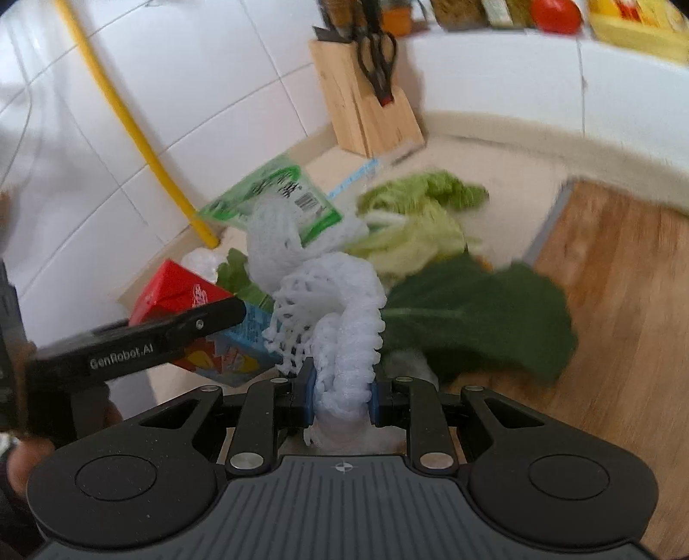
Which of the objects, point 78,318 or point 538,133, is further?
point 78,318

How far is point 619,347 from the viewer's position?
0.158m

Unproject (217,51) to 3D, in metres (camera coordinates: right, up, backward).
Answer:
(-0.203, 0.381, -0.378)

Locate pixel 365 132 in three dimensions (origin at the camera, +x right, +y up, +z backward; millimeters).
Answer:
(32, 240, -444)

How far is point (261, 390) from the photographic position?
86 millimetres

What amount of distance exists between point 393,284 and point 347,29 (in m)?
0.327

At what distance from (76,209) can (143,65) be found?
0.236 metres

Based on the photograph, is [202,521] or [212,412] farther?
[212,412]

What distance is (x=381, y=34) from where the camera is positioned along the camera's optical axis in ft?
1.038

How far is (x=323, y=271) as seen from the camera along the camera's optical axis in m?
0.142

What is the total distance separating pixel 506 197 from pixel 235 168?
1.382 ft

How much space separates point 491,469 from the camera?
5.1cm

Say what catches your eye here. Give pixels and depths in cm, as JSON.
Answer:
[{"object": "wooden cutting board", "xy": [611, 301], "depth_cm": 17.9}]

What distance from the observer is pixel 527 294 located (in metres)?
0.205

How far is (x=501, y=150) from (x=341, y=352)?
417 mm

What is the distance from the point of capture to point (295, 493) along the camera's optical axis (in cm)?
4.7

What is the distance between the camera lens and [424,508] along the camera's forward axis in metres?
0.043

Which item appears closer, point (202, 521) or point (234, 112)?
point (202, 521)
